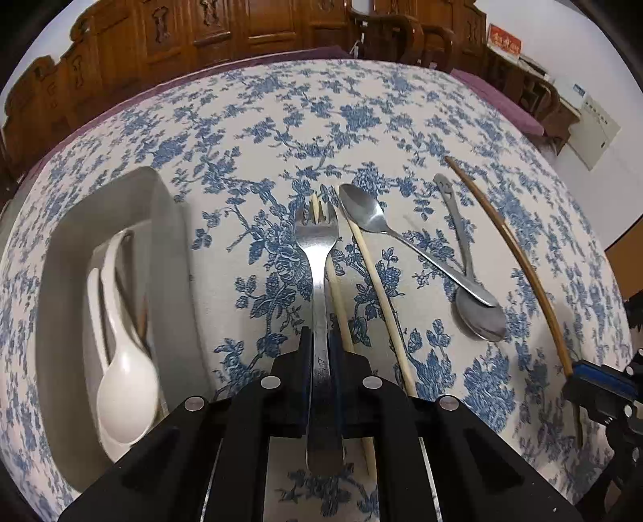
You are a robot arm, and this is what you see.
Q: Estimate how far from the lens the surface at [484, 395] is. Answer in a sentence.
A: It's 0.12 metres away.
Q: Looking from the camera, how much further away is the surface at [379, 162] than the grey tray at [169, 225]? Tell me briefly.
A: By about 0.08 metres.
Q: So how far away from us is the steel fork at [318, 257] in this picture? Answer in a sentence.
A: That's 0.16 metres.
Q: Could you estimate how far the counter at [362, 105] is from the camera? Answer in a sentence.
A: The camera is 0.27 metres from the counter at [362, 105].
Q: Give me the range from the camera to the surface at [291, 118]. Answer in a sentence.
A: The surface at [291, 118] sits about 0.24 metres away.
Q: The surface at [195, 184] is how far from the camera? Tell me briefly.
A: Close to 0.19 metres.
